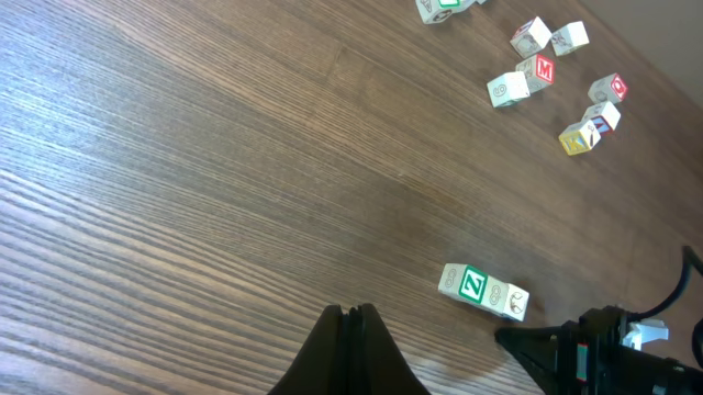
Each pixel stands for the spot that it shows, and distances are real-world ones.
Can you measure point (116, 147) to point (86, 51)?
Somewhere around 0.074 metres.
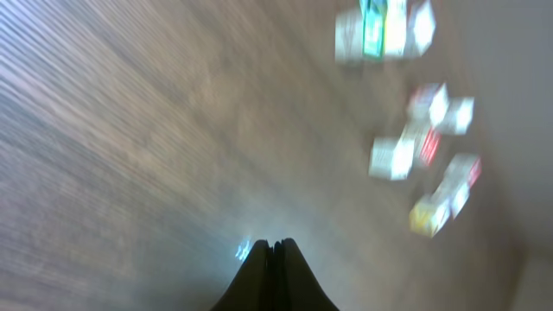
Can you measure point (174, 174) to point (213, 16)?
Somewhere around 0.107 metres.
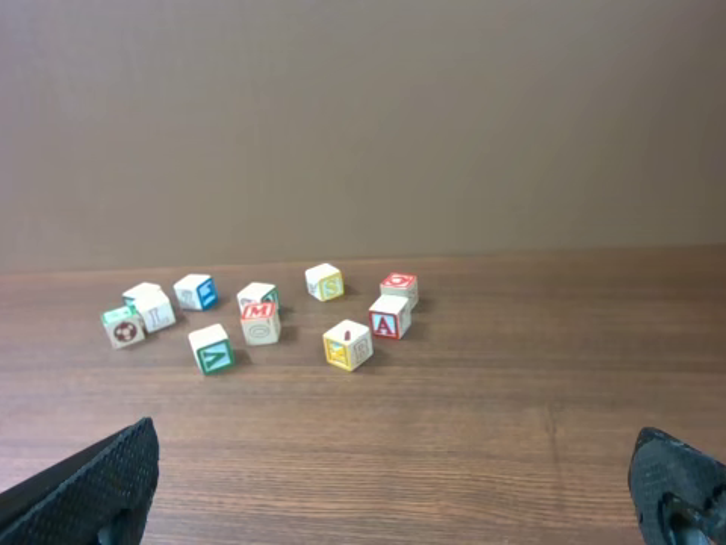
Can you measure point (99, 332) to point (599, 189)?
Somewhere around 0.587 metres.
